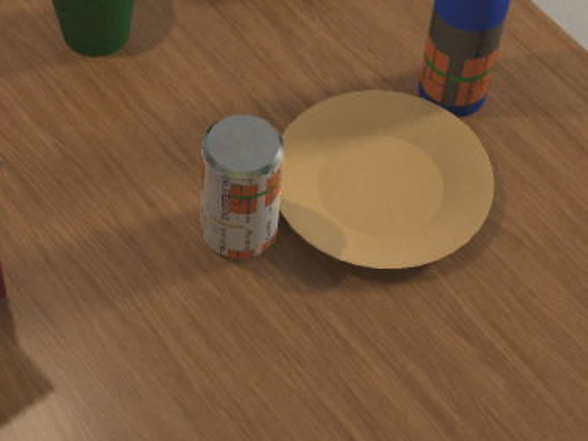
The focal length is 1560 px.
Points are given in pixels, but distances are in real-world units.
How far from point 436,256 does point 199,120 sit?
256 mm

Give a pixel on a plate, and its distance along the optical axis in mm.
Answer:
[383,179], 1388 mm

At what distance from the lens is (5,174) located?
4.508 ft

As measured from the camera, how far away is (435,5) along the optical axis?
1356 millimetres

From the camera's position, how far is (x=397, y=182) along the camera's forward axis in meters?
1.387

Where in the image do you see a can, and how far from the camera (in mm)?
(241, 185), 1246 mm

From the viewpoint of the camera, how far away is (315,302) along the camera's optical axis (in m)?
1.316

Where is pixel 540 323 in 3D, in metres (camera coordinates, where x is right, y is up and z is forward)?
(0.204, -0.086, 1.316)

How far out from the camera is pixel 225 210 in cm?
127.7

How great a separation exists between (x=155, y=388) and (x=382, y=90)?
1.183 feet

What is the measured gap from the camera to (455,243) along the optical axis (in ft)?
4.391

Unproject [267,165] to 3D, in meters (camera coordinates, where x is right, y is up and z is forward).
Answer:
(-0.021, 0.044, 1.243)

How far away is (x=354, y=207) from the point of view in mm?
1369

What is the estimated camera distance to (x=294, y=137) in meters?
1.396
